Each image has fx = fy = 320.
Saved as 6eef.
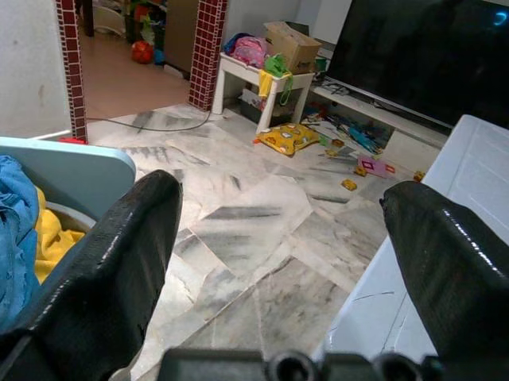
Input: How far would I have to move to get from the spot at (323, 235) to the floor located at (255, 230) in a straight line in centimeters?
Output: Estimated: 29 centimeters.
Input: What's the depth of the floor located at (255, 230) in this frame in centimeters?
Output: Somewhere near 127 centimeters.
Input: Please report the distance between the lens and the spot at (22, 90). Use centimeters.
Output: That's 121 centimeters.
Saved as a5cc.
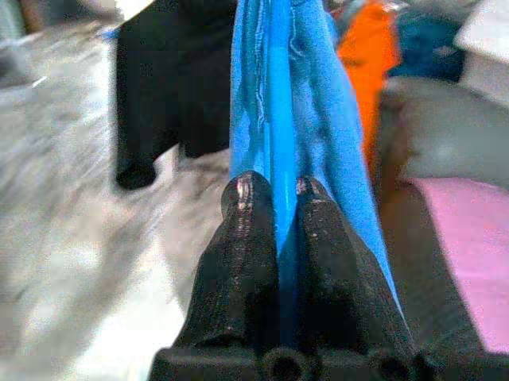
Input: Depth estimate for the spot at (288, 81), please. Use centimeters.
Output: I'd say 11 centimeters.
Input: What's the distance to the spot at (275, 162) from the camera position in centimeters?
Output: Around 9 centimeters.
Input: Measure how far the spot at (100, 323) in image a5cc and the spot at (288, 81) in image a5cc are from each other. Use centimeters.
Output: Around 90 centimeters, point to point.
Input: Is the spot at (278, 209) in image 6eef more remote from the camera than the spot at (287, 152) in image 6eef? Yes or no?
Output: no
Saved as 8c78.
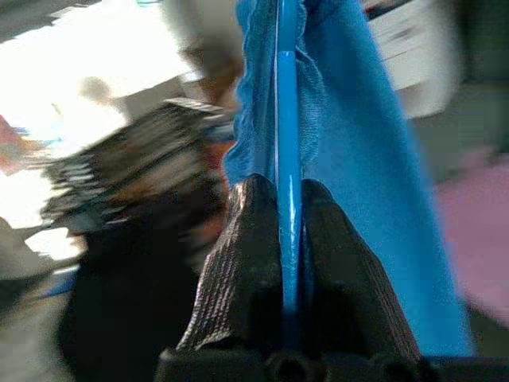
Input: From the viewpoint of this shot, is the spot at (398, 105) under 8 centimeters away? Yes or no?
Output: no
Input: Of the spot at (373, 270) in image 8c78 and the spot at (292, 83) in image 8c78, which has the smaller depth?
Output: The spot at (373, 270) in image 8c78 sits closer.
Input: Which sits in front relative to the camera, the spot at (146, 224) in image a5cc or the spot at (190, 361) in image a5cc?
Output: The spot at (190, 361) in image a5cc, it seems.
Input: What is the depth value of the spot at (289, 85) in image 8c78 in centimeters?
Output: It's 9 centimeters away.
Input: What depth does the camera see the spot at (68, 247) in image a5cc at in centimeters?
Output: 98 centimeters from the camera.
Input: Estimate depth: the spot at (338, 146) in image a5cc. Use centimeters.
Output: Looks like 12 centimeters.
